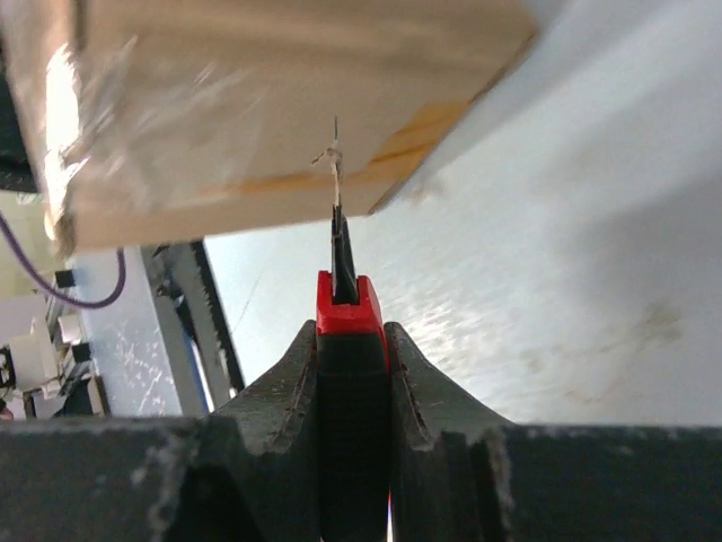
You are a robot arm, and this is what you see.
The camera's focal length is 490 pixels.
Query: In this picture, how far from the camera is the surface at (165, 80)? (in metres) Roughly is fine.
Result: In this image, the depth of the surface at (165, 80) is roughly 0.10m.
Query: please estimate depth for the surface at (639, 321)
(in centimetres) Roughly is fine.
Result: Measured from the camera, the surface at (639, 321) is 13cm away.
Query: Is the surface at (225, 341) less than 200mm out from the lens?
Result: Nope.
